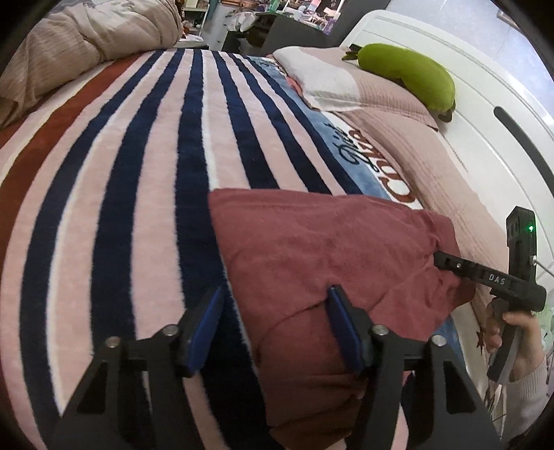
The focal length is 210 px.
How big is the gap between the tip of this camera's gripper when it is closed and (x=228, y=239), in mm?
43

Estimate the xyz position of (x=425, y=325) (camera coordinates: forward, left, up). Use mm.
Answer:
(130, -123, -76)

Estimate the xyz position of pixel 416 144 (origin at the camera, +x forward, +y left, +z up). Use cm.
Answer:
(35.6, -30.6, 19.1)

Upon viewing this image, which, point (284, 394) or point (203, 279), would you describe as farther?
point (203, 279)

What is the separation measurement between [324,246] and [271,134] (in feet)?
0.684

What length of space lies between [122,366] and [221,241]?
9.7 centimetres

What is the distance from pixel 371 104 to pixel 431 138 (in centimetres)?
18.5

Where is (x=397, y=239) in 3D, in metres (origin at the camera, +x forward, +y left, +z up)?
(0.172, -0.112, -0.006)

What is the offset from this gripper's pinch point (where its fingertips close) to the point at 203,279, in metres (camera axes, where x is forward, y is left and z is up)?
(0.002, 0.047, 0.005)

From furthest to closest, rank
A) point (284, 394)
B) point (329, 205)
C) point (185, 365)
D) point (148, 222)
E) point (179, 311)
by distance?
point (329, 205)
point (148, 222)
point (179, 311)
point (284, 394)
point (185, 365)

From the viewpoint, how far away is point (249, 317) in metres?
0.109

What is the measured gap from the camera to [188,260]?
0.444 ft

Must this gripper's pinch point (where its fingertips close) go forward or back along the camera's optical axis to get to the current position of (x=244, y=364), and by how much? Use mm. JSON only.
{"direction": "back", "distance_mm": 22}

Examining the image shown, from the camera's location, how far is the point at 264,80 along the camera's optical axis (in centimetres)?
46.5

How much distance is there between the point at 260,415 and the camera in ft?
0.294

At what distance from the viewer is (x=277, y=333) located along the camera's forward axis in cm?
10.0

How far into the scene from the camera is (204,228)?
155 millimetres

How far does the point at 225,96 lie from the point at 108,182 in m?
0.277

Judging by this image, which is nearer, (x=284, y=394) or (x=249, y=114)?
(x=284, y=394)

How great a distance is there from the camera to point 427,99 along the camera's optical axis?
43.2 cm

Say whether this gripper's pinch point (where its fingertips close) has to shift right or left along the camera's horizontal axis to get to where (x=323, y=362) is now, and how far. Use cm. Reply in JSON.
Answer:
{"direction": "right", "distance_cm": 2.4}

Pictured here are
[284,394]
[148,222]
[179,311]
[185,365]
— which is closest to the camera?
[185,365]

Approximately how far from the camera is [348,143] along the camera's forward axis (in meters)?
0.372

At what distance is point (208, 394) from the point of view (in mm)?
90

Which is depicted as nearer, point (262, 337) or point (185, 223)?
point (262, 337)

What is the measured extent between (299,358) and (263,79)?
624 mm

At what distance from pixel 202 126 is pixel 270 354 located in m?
0.261
